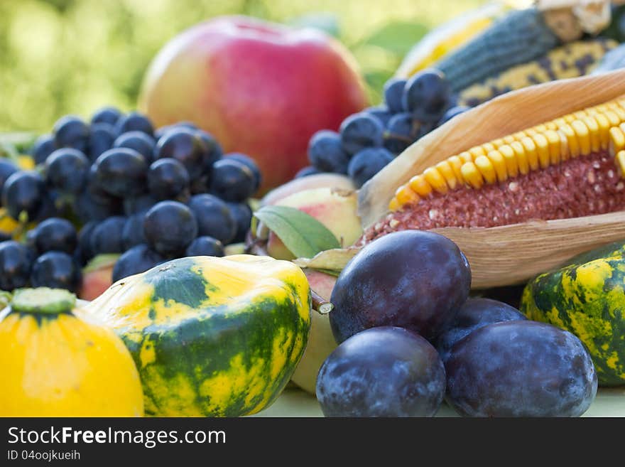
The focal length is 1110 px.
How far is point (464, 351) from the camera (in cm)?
32.0
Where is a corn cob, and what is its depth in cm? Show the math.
Position in the image: (542, 70)
Edge pixels: (459, 100), (616, 43)
Size in the image = √((616 - 459)² + (100 - 43)²) = 167 px
Physical size ≈ 8.1 cm
Depth = focal length × physical size / size in the image = 1110 × 8.1 / 167 = 53.8 cm
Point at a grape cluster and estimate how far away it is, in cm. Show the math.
Position in the image: (383, 128)
Edge pixels: (295, 176), (449, 87)
Size in the image = √((449 - 295)² + (176 - 87)²) = 178 px
Physical size ≈ 7.4 cm
Depth = focal length × physical size / size in the image = 1110 × 7.4 / 178 = 46.1 cm
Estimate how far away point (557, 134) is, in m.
0.38
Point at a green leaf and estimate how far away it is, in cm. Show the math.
Position in the image: (297, 230)
Edge pixels: (258, 210), (339, 247)
Size in the image = √((339 - 258)² + (247 - 210)²) = 89 px
Physical size ≈ 3.2 cm
Depth = focal length × physical size / size in the image = 1110 × 3.2 / 89 = 39.9 cm
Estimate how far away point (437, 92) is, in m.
0.45
